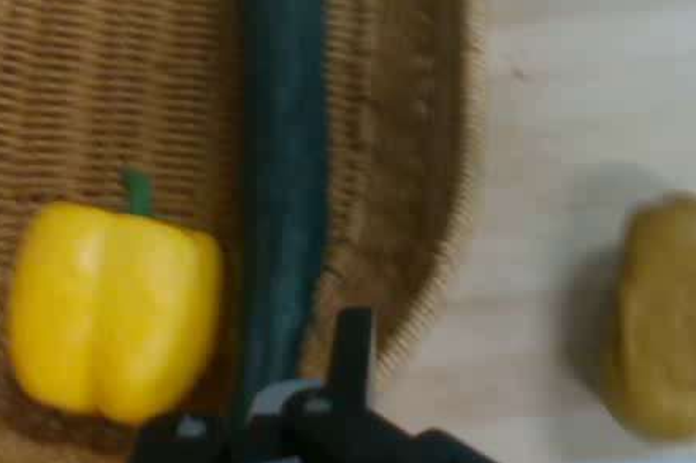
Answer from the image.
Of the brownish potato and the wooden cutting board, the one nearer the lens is the brownish potato.
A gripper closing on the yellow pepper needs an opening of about 2.9 inches.
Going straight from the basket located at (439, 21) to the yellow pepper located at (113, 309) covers 6.5 inches.
